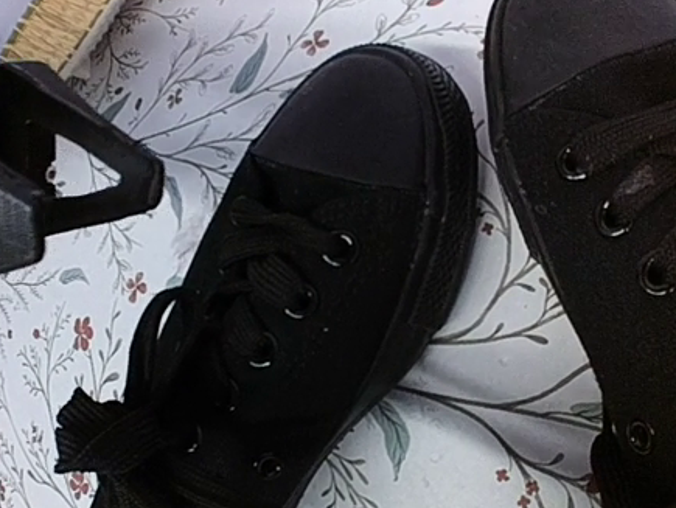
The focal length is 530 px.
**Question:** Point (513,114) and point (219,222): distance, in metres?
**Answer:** 0.100 metres

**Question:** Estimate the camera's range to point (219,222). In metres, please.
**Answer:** 0.176 metres

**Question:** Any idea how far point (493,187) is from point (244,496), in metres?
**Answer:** 0.120 metres

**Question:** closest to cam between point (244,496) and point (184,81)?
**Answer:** point (244,496)

